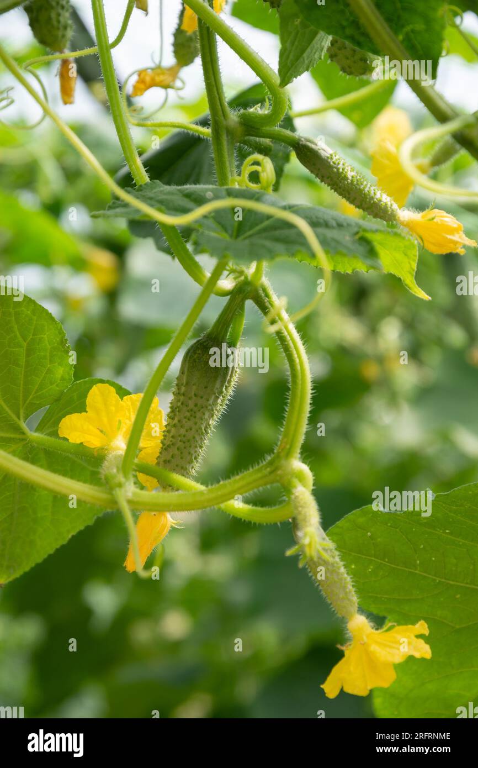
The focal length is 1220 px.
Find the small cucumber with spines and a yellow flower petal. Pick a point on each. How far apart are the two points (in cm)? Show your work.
Small cucumber with spines: pixel (200, 395), depth ≈ 41.9 cm
Yellow flower petal: pixel (375, 657), depth ≈ 39.4 cm
Gap across the image ≈ 10.1 cm
Depth gap = 41.9 - 39.4 = 2.5 cm
Distance = √(gap across the image² + depth gap²) = √(10.1² + 2.5²) = 10.4 cm
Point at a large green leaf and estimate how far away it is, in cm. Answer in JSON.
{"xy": [276, 232], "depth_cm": 37.5}
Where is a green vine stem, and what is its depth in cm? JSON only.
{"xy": [166, 366], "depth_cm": 38.4}
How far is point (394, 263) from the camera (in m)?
0.423
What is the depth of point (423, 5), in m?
0.407
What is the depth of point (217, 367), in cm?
42.1
